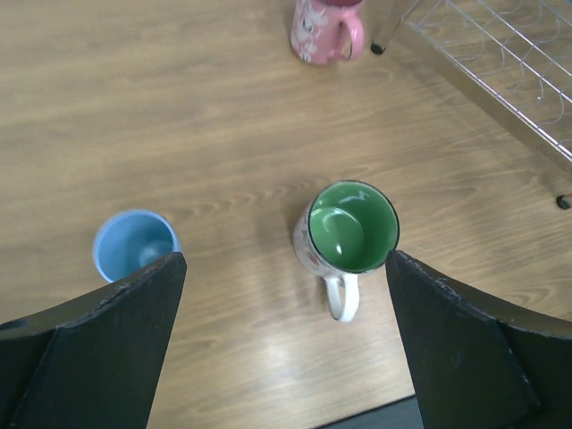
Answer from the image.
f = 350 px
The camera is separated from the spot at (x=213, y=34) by fifty-two centimetres.
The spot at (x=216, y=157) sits forty-eight centimetres from the camera.
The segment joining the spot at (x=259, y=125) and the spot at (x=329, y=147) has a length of ten centimetres.
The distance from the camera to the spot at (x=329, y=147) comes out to fifty centimetres.
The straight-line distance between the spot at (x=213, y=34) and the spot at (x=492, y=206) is forty-nine centimetres.
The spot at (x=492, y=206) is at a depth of fifty-one centimetres.
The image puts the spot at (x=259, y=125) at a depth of fifty centimetres.
